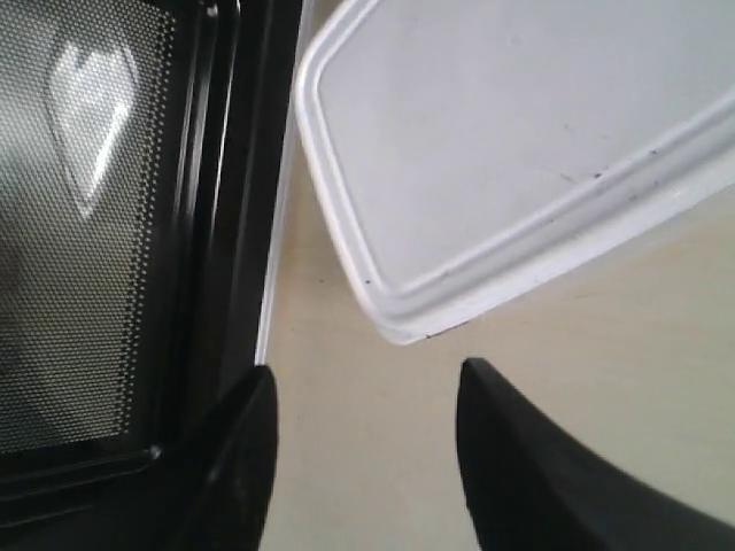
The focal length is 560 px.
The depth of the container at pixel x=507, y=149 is 6.9 inches.
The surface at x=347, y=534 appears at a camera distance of 11.4 inches.
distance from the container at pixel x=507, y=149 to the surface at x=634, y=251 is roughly 2.7 inches
